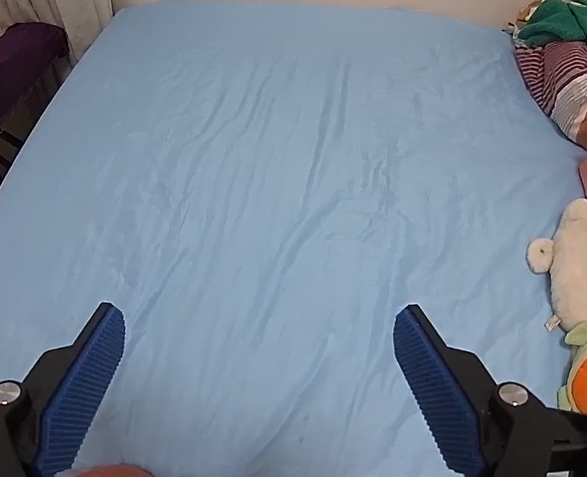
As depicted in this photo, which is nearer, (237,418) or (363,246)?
(237,418)

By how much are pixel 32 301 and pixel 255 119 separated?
2.083ft

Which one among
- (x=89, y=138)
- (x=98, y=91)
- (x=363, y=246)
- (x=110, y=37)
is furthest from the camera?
(x=110, y=37)

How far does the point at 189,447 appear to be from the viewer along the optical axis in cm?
59.5

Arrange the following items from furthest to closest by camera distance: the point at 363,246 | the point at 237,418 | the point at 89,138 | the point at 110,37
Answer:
the point at 110,37 > the point at 89,138 > the point at 363,246 > the point at 237,418

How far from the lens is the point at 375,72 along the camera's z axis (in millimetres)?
1011

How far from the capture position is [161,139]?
2.947ft

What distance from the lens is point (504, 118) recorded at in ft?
3.095

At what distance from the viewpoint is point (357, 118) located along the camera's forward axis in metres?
0.924

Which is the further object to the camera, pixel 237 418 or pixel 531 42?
pixel 531 42

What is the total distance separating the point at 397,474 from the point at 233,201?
593 mm

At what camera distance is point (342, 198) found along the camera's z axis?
81.8 cm

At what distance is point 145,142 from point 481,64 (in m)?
0.957

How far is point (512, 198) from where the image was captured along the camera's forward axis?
0.822 meters

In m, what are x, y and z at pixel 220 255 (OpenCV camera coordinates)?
(-0.135, 0.032, 0.759)

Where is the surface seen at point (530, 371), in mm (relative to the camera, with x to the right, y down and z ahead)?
(438, 251, 647)

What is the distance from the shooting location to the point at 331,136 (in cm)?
89.6

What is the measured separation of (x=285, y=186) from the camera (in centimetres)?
83.2

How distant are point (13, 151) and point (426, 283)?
1.352 m

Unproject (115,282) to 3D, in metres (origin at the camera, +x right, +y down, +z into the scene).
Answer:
(-0.334, 0.089, 0.730)

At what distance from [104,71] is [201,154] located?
485 millimetres

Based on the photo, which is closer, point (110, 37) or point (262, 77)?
point (262, 77)

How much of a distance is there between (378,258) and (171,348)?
404 millimetres
